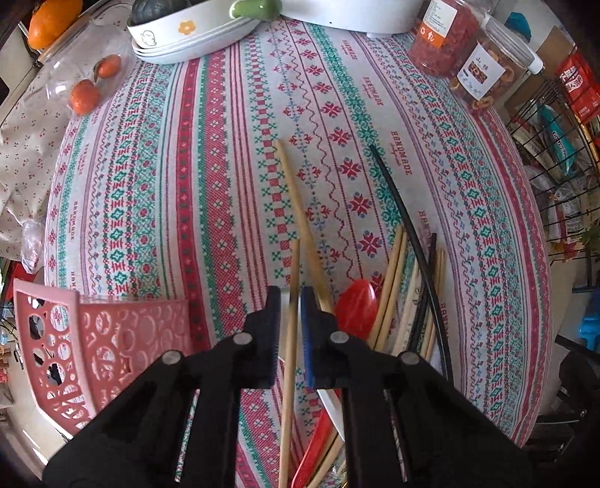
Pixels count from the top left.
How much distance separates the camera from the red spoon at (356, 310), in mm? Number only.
135
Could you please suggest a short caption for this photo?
Gripper above utensils on a patterned tablecloth
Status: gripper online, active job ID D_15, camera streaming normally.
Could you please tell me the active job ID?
D_15
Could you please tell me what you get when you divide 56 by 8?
Dividing 56 by 8 gives 7.
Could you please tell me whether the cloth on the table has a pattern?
Yes, the cloth on the table is patterned.
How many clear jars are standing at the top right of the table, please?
There are two clear jars at the top right of the table.
